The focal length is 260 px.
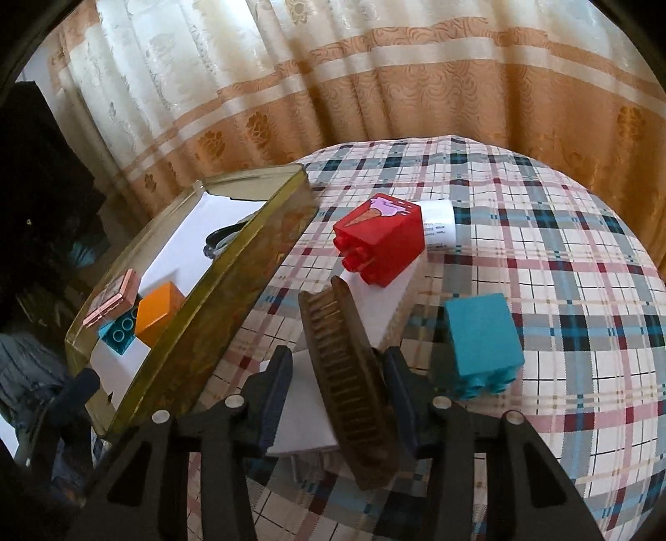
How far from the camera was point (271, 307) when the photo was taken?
7.48 inches

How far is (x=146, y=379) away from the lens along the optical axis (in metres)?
0.114

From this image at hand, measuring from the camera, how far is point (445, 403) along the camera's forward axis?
0.247ft

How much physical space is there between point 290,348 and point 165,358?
8.2cm

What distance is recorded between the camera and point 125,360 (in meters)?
0.181

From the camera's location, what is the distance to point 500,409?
9.7 centimetres

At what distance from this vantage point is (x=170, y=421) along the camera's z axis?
61mm

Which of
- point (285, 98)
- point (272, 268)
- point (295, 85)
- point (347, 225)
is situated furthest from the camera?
point (285, 98)

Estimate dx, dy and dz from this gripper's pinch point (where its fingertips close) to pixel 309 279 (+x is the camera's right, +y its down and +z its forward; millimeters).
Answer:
(-22, -43, 69)

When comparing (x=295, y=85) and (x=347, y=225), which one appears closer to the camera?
(x=347, y=225)

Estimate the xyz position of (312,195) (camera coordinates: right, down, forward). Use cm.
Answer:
(-2.3, -9.1, 24.5)

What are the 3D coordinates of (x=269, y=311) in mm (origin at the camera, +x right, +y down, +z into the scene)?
(-50, 18, 188)

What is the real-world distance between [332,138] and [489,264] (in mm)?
395

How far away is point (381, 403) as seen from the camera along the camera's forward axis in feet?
0.306

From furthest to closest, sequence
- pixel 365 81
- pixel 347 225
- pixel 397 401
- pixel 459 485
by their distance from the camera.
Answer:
pixel 365 81
pixel 347 225
pixel 397 401
pixel 459 485

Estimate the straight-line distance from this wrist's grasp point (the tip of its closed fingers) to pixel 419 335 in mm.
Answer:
49

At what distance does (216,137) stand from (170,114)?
15.1 cm

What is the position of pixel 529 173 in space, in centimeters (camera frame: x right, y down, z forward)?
(20.5, -12.0, 19.4)

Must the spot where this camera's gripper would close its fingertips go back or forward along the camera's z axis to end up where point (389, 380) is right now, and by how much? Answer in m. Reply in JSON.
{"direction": "back", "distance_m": 0.033}

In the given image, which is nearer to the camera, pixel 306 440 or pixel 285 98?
pixel 306 440

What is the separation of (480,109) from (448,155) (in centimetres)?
11.2

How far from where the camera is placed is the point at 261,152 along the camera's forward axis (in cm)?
46.4

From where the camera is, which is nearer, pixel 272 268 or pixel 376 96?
pixel 272 268

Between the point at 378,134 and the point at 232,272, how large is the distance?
0.351 m

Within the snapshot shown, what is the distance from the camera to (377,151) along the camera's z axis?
305mm

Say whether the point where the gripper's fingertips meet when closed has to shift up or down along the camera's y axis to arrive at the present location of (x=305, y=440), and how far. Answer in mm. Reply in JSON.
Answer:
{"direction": "down", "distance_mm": 32}

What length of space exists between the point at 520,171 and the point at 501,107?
13.3 cm
